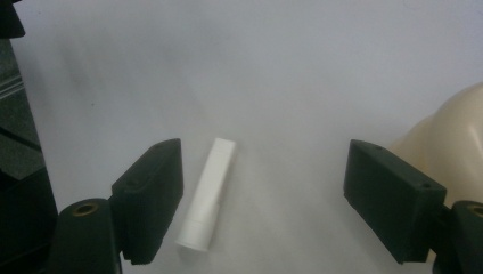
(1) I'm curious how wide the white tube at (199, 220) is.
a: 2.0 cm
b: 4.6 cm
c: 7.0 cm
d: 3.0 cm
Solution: a
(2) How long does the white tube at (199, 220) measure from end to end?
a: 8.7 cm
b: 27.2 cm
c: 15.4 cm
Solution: a
